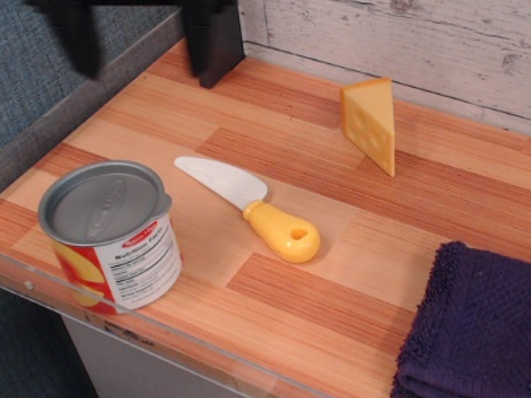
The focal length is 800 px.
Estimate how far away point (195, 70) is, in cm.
40.3
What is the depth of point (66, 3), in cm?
36.8
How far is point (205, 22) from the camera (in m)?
0.380
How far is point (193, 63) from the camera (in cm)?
39.9
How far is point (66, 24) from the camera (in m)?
0.377
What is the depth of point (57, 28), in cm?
37.8
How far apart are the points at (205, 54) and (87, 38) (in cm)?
5.9
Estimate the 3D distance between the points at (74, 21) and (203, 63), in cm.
6.3
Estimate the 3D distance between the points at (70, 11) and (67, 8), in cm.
0.2
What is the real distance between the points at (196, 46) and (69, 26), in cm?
5.9
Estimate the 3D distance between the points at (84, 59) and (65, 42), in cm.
1.3
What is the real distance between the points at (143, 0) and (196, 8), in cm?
2.7
